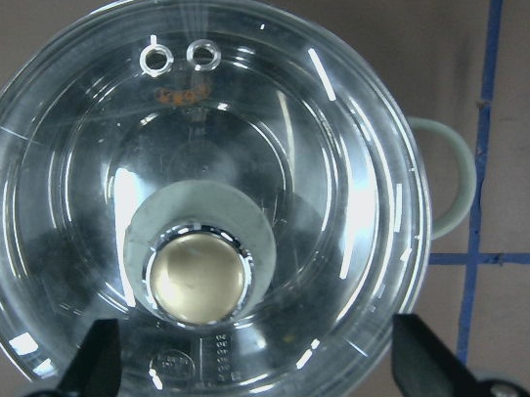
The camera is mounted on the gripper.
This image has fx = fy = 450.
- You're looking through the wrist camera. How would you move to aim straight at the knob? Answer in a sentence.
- Move 2.0 centimeters to the left and 1.0 centimeters up.
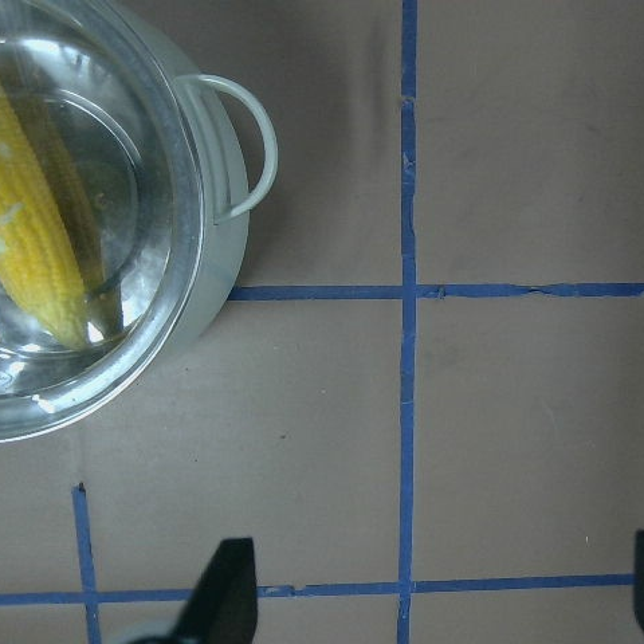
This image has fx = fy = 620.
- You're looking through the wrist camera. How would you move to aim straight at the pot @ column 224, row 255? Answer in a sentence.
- Move 10.8 centimeters to the left and 7.3 centimeters up.
